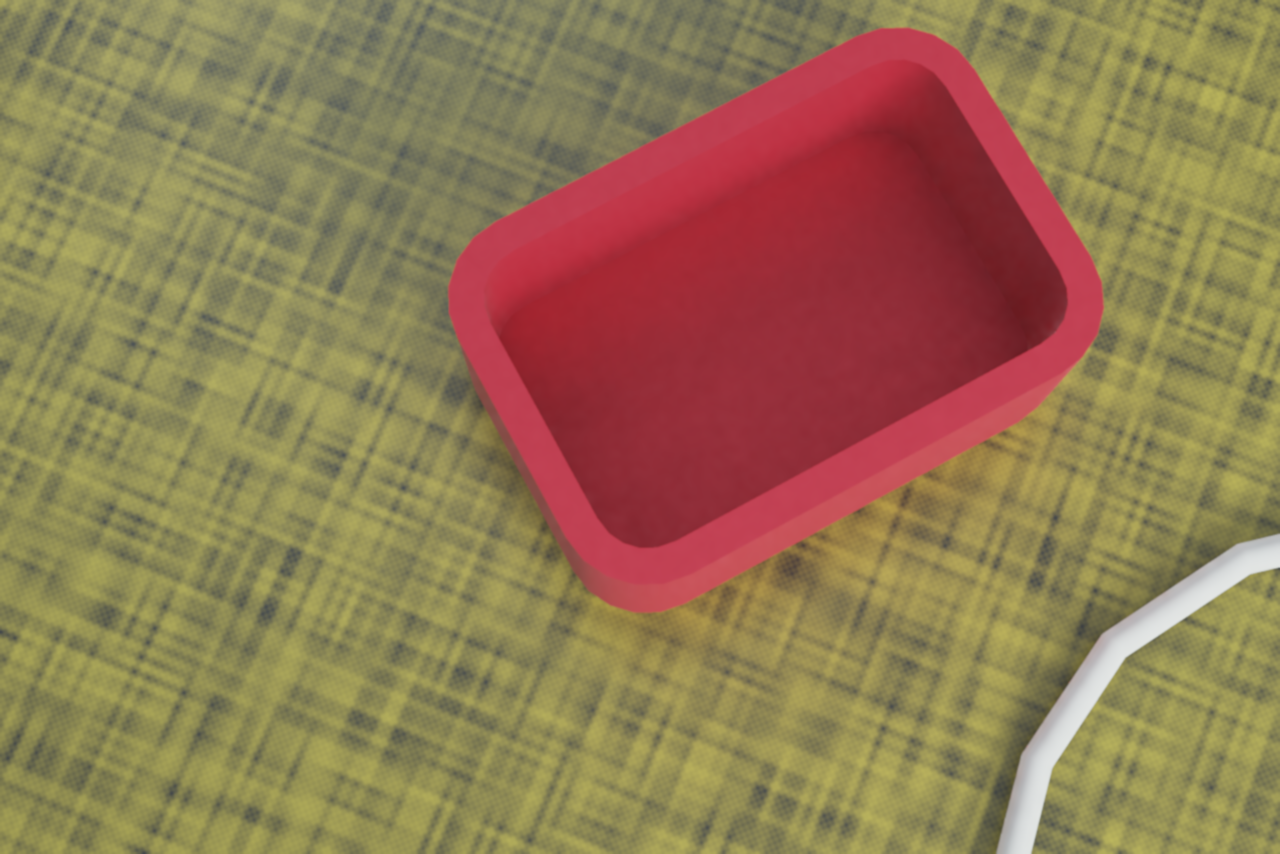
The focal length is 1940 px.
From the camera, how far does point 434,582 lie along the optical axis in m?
0.34

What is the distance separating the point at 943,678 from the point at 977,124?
0.315 ft

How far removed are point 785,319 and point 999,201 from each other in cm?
4.5

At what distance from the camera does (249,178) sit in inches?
14.19

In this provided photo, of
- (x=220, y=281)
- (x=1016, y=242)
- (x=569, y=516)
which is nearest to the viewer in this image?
(x=569, y=516)

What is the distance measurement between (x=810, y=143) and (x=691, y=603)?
0.09 meters

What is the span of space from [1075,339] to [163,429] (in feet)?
0.53

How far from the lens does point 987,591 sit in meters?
0.34

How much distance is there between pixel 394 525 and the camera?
1.136 feet

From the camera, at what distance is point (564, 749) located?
0.34 metres

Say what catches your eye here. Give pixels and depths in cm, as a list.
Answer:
- tray (772, 316): 35.2 cm

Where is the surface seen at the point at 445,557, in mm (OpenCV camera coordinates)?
(-35, 23, 345)

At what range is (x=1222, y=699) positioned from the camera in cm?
34.0

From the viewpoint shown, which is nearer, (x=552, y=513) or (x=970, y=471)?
(x=552, y=513)

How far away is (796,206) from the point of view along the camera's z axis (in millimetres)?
356

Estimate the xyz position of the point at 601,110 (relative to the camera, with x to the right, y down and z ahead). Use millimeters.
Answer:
(-7, -59, 364)

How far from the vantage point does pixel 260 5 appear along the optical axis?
368 mm

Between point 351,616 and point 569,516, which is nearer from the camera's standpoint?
point 569,516
